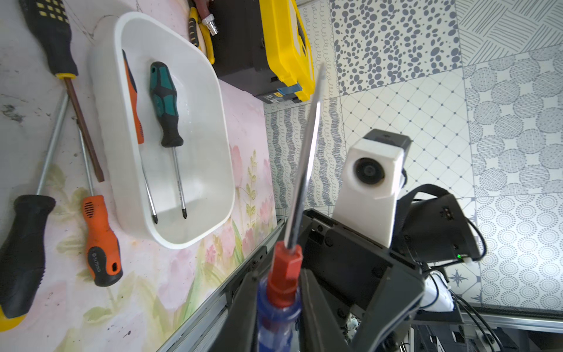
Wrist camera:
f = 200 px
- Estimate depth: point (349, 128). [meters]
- 0.680 m
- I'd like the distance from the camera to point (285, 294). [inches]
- 2.8 in
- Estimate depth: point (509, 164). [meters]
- 0.543 m
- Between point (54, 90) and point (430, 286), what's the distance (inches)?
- 22.2 in
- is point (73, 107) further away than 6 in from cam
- yes
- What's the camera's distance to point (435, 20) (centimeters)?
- 58.2 cm
